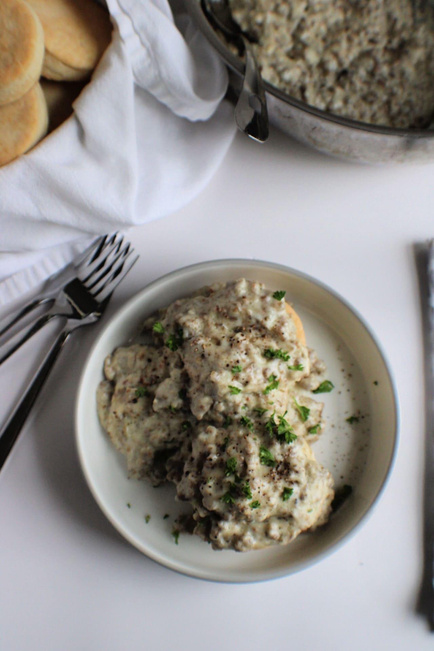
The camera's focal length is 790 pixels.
> Could you tell me the width of the plate rim at (329, 549)? Roughly is fine.
About 20 centimetres.
> wondering how long the fork tine at (106, 269) is
Roughly is fine.
About 4 centimetres.
> With the gripper opened to 30 centimetres, will the white ceramic plate at (333, 447) fit between the fingers?
Yep.
